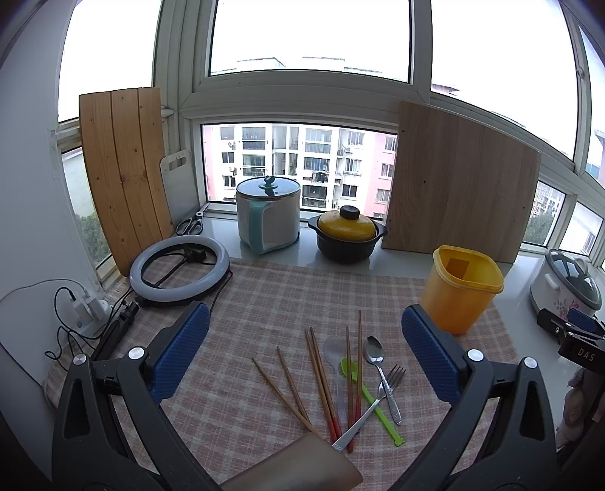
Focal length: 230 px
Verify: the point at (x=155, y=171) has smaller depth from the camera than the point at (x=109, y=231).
no
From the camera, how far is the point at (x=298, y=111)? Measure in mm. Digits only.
552
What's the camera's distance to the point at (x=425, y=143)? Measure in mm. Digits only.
508
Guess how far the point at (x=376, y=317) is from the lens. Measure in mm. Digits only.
421
